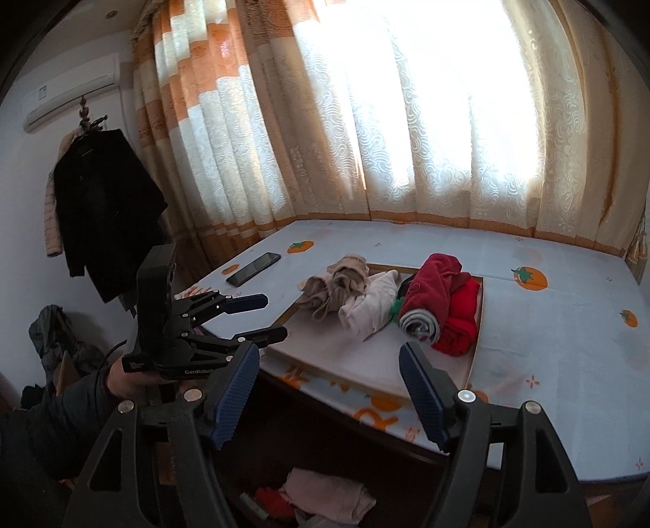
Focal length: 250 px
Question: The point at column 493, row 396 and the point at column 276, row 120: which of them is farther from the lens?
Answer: The point at column 276, row 120.

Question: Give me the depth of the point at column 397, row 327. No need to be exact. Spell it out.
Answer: Thirty-seven centimetres.

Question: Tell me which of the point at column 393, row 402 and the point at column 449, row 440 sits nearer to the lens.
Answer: The point at column 449, row 440.

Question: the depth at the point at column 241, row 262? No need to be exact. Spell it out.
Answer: Seventy-three centimetres.

